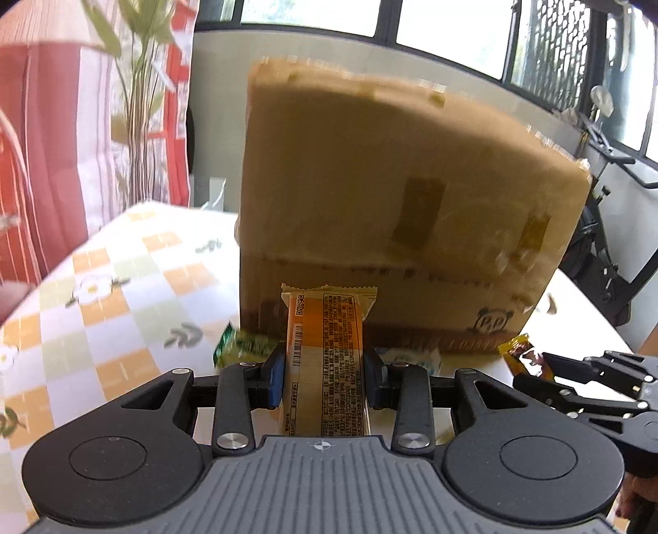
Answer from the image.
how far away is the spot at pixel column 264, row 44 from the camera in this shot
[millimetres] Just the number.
1033
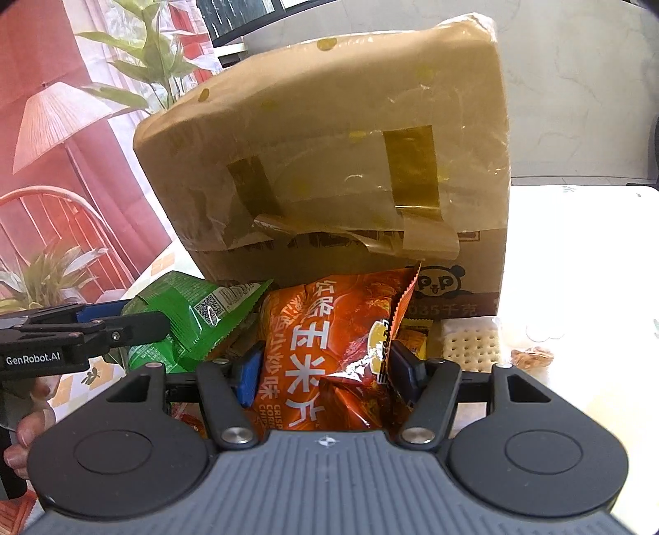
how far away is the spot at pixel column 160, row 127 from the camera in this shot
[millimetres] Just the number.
194
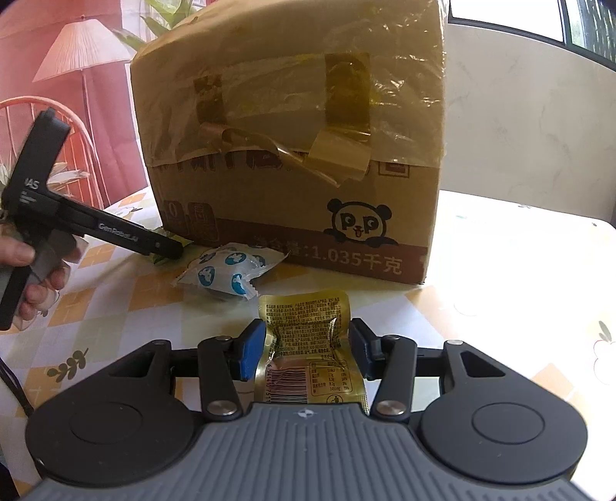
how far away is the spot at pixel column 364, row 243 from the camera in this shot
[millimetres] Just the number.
207
